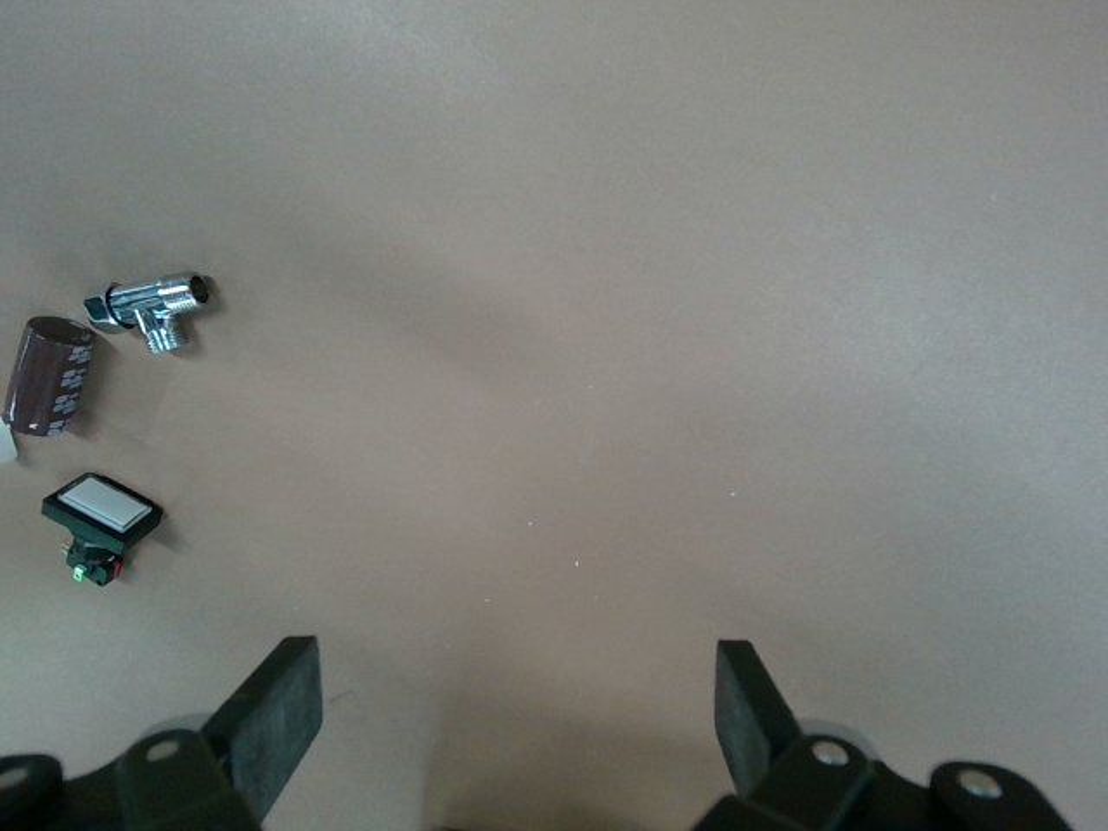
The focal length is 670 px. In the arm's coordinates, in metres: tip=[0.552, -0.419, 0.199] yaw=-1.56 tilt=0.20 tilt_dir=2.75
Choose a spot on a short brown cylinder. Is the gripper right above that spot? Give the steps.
Short brown cylinder: pixel (56, 347)
Going straight down, the gripper lands at: (570, 435)
Gap right in the picture: about -0.266 m
Gap up in the picture: about 0.053 m
Picture right, in the arm's axes = (cos(yaw), sin(yaw)) = (cos(-1.56), sin(-1.56)) = (0.011, -1.000)
Picture up, in the arm's axes = (-sin(yaw), cos(yaw)) = (1.000, 0.011)
Move = gap right * picture right + gap up * picture up = -0.266 * (0.011, -1.000) + 0.053 * (1.000, 0.011) = (0.050, 0.267) m
Target = tip + move = (0.552, -0.419) + (0.050, 0.267) = (0.602, -0.152) m
Length of the move = sqrt(0.050^2 + 0.267^2) = 0.272 m
Lined up (within 0.02 m)? 0.272 >= 0.02, so no
